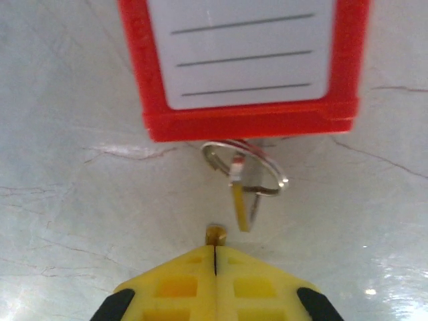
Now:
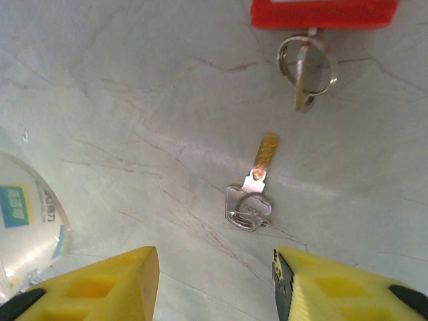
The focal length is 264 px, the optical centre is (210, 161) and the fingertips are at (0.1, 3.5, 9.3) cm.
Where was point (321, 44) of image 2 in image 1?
[257, 155]
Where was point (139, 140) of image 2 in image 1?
[50, 245]
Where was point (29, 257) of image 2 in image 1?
out of view
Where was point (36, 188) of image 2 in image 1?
out of view
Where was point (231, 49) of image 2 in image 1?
[137, 136]
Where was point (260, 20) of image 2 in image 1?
[160, 134]
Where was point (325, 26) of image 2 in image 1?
[259, 135]
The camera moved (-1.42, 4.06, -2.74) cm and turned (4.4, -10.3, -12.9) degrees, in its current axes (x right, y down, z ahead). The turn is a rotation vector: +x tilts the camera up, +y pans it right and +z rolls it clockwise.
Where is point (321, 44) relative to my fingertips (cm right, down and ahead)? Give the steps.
In image 1: (257, 155)
Lens distortion: small
With the camera's turn undone = (257, 155) rotated by (-4.4, 10.3, 12.9) degrees = (306, 192)
Parallax in y = 192 - 44 = 148 px
Pixels from centre = 192 - 161 = 31 px
Depth = (focal length × move down - pixels from centre × move ahead) / parallax = (264 × 4.06 - 31 × (-2.74)) / 148 = (1071.84 - (-84.94)) / 148 = 1156.78 / 148 = 7.8 cm
Right of the camera = (x - centre x) × depth / focal length = (321 - 210) × 7.8 / 264 = 3.3 cm
Down from the camera = (y - centre y) × depth / focal length = (44 - 161) × 7.8 / 264 = -3.5 cm
Offset = (right, down, depth) - fingertips = (3.3, -3.5, 7.8) - (0.1, 3.5, 9.3) = (3.2, -7.0, -1.5) cm
Between the fingers? no
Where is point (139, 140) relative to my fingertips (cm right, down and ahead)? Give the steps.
In image 1: (50, 245)
Lens distortion: small
With the camera's turn undone = (50, 245) rotated by (-4.4, 10.3, 12.9) degrees = (91, 228)
Parallax in y = 228 - 140 = 88 px
Pixels from centre = 228 - 161 = 67 px
Depth = (focal length × move down - pixels from centre × move ahead) / parallax = (264 × 4.06 - 67 × (-2.74)) / 88 = (1071.84 - (-183.58)) / 88 = 1255.42 / 88 = 14.3 cm
Right of the camera = (x - centre x) × depth / focal length = (139 - 210) × 14.3 / 264 = -3.8 cm
Down from the camera = (y - centre y) × depth / focal length = (140 - 161) × 14.3 / 264 = -1.1 cm
Offset = (right, down, depth) - fingertips = (-3.8, -1.1, 14.3) - (0.1, 3.5, 9.3) = (-3.9, -4.6, 5.0) cm
Between the fingers? no
